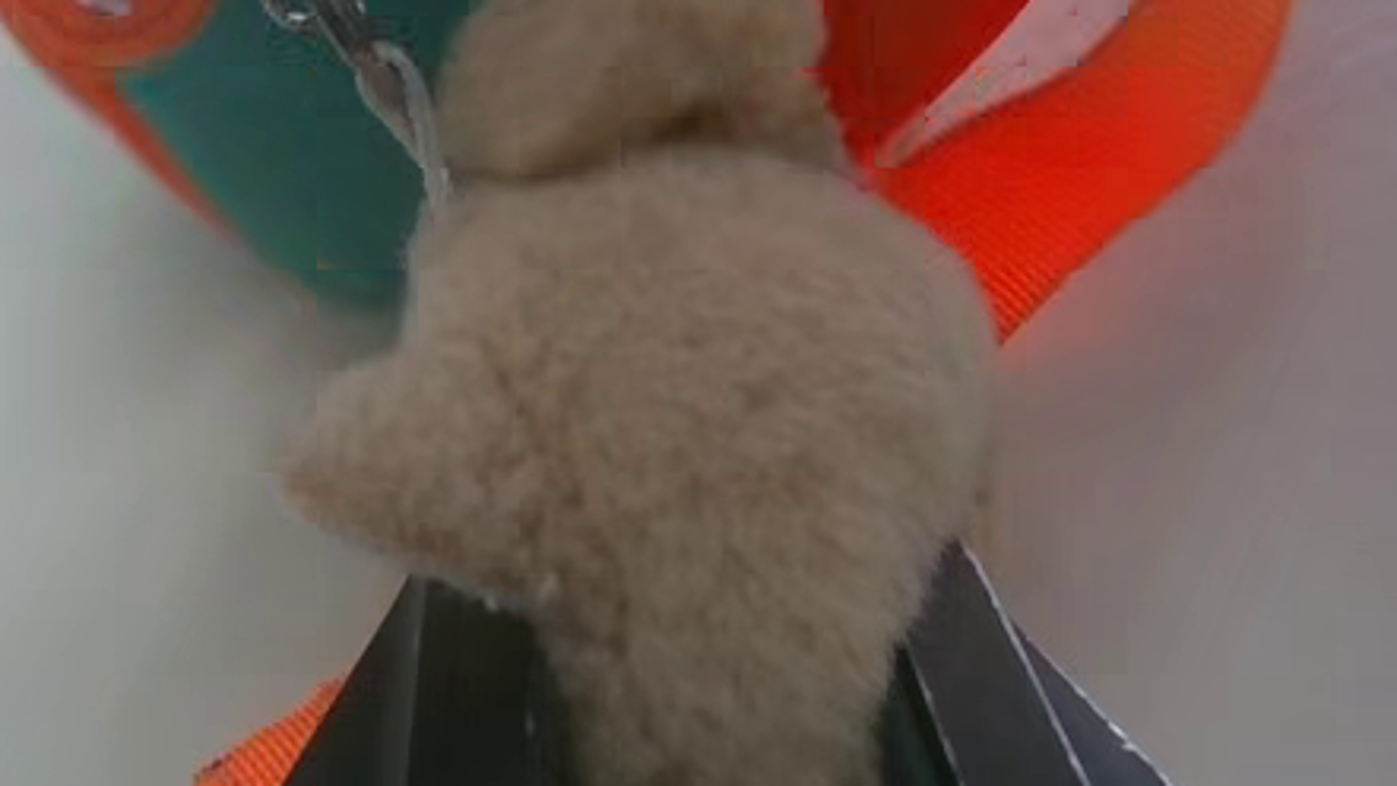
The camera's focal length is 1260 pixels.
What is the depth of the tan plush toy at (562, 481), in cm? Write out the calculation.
True size ≈ 3.6 cm
Opposite edges: (310, 419), (931, 573)
Size in pixels = √((931 - 310)² + (573 - 419)²) = 640 px
Distance from the camera = focal length · true size / size in pixels = 1260 · 3.6 / 640 = 7.1 cm
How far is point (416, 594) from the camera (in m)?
0.066
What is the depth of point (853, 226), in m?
0.078
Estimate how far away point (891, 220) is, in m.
0.081
